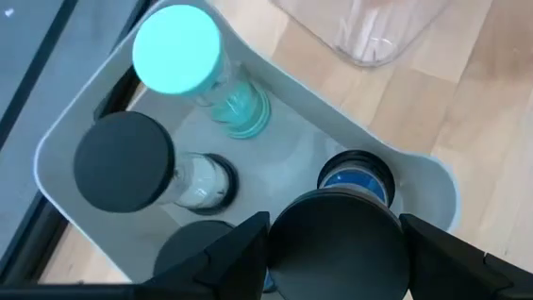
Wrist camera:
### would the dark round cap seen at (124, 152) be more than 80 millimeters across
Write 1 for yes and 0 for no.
0

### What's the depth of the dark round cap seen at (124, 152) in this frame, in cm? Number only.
13.4

